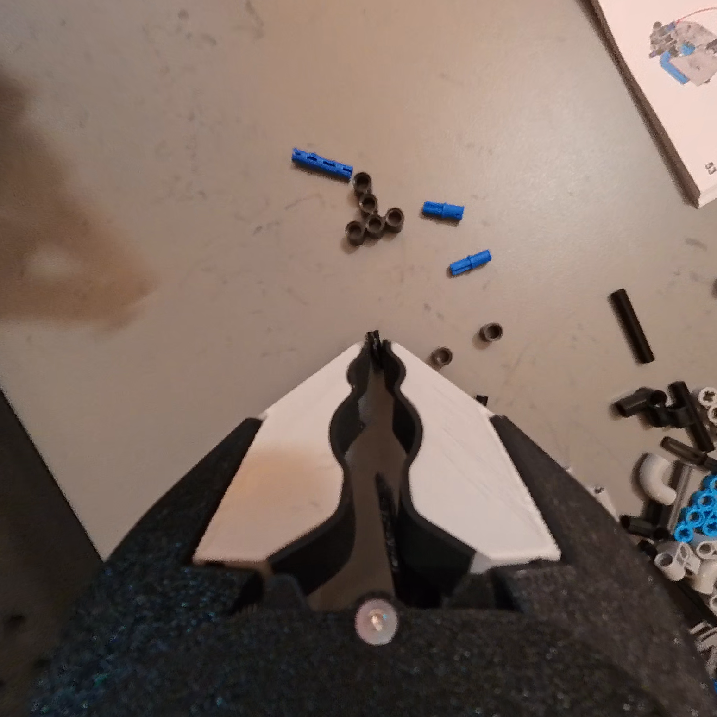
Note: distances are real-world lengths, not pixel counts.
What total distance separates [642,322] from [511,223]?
0.215 ft

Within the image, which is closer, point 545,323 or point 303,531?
point 303,531

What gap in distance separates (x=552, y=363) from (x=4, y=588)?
0.24 meters

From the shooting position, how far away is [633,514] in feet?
0.48

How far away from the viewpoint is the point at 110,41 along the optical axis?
6.39 inches

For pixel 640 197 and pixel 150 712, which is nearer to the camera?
pixel 150 712

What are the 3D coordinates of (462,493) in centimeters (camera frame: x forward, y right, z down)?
(7.2, 2.1, 2.7)

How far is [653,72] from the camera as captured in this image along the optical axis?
139 millimetres

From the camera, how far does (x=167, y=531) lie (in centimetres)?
6.8

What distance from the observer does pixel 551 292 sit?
0.485 ft

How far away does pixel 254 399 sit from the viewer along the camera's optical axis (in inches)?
6.39

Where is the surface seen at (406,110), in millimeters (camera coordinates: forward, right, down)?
(151, 19, -96)

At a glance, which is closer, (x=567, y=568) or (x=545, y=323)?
(x=567, y=568)

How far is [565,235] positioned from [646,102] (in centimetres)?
5.5

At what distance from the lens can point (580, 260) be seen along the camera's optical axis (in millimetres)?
146

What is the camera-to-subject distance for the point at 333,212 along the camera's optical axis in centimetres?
15.6

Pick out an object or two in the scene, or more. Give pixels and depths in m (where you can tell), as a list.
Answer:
- dark T-shaped holed beam (372, 212): 0.147 m
- grey tabletop (178, 82): 0.160 m
- small black plastic pin (374, 338)

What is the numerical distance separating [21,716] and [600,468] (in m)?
0.26
